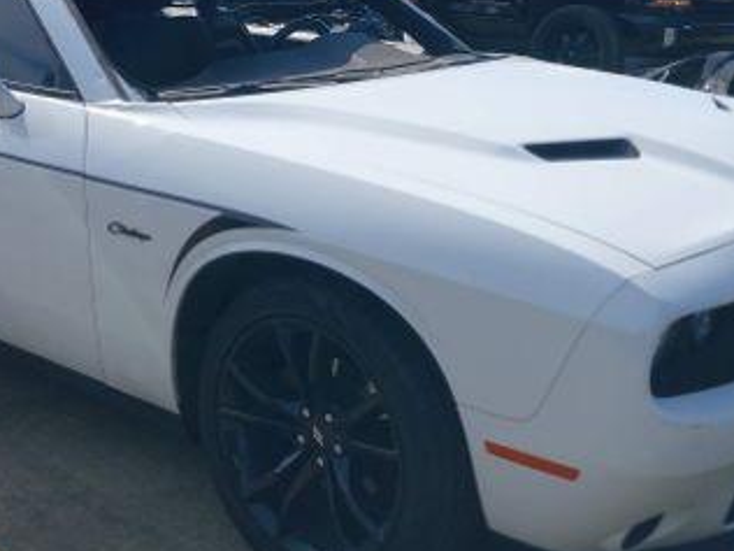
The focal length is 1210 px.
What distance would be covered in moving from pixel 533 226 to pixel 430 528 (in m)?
0.70

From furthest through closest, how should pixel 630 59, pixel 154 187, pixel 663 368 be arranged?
pixel 630 59 → pixel 154 187 → pixel 663 368

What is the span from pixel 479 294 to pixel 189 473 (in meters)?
1.47

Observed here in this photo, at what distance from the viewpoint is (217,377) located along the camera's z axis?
2956 millimetres

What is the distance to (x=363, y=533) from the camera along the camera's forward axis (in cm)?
283

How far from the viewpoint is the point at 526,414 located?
2.40 m

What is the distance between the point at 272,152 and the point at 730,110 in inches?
56.2

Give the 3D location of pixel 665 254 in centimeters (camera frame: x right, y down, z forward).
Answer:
(58, -4, 237)

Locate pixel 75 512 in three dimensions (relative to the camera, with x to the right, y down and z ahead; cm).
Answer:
(-79, 64, 330)

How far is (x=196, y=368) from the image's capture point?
308cm

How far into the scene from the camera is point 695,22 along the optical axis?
9.58 metres

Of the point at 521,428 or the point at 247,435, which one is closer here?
the point at 521,428

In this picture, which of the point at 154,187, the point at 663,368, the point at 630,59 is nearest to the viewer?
the point at 663,368

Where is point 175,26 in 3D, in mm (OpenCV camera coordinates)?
(-583, -755, 3612)

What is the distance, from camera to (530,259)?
2357mm

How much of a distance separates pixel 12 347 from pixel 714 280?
6.91 feet

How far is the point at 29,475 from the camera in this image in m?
3.49

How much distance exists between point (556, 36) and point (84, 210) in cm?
727

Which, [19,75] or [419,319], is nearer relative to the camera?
[419,319]

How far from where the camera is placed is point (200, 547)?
3.15 meters

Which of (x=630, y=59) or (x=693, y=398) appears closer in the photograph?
(x=693, y=398)

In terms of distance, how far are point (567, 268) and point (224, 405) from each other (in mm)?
1031

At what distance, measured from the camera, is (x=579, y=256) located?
91.7 inches
